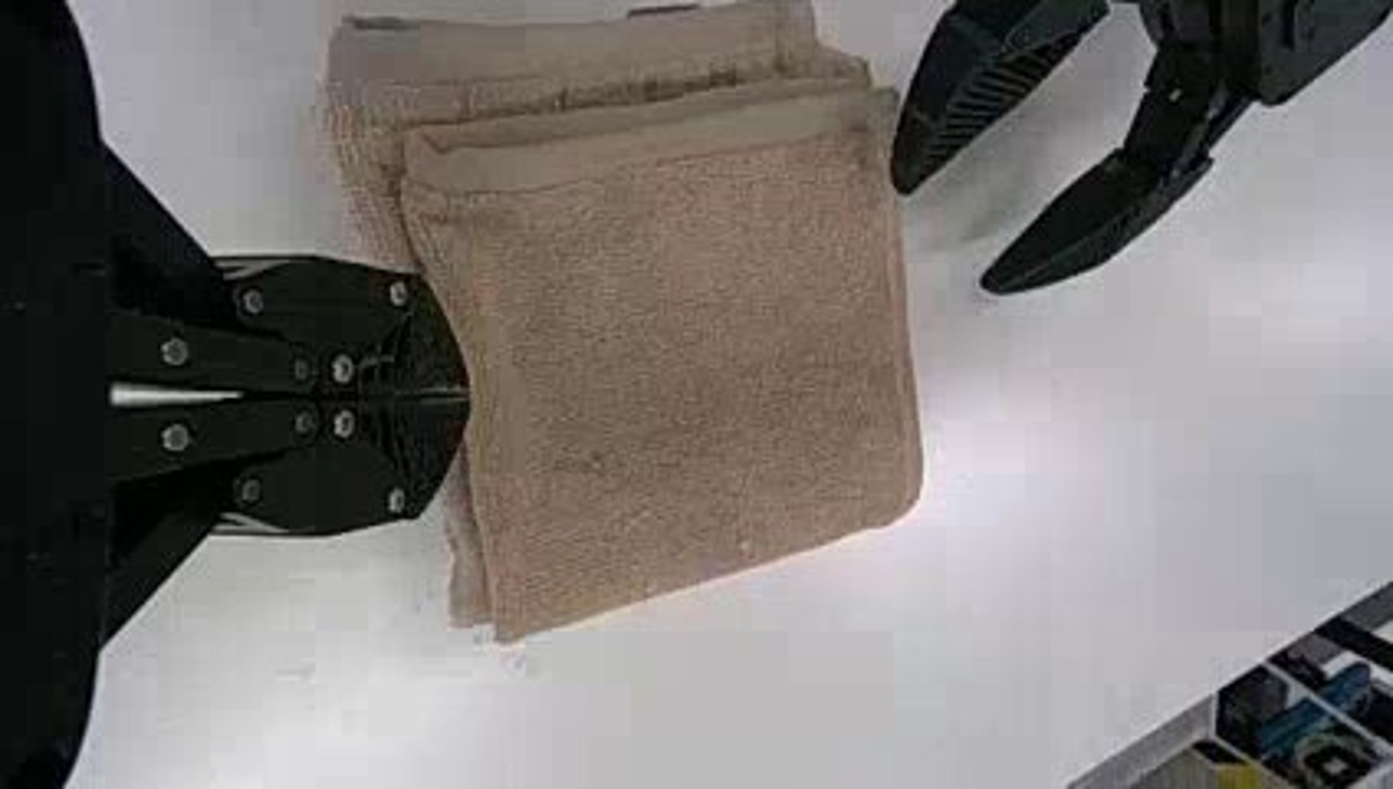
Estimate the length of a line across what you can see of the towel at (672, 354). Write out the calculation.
Actual size: about 16.9 cm
Opposite edges: (641, 105), (702, 581)
Size in pixels = sqrt((702 - 641)^2 + (581 - 105)^2) = 480 px
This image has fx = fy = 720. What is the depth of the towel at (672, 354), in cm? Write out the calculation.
Distance = focal length * actual size / size in pixels = 720 * 16.9 / 480 = 25.3 cm
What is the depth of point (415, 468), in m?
0.172
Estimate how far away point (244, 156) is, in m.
0.218
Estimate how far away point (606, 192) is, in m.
0.232
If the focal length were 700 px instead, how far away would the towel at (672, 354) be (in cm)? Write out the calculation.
Distance = focal length * actual size / size in pixels = 700 * 16.9 / 480 = 24.6 cm
